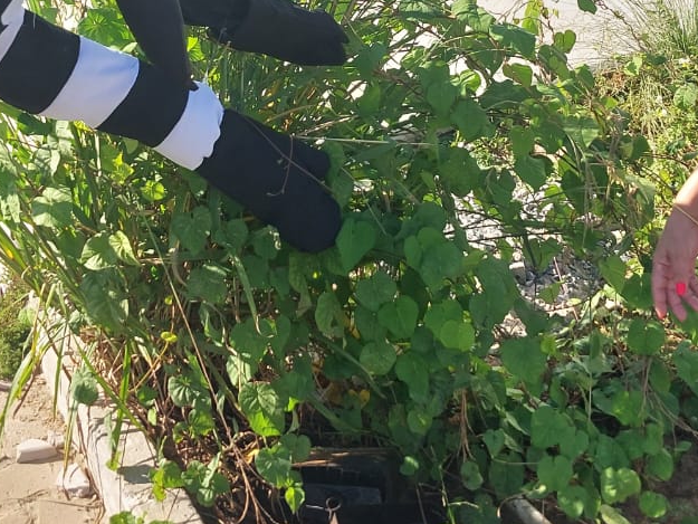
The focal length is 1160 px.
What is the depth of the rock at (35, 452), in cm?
234.4
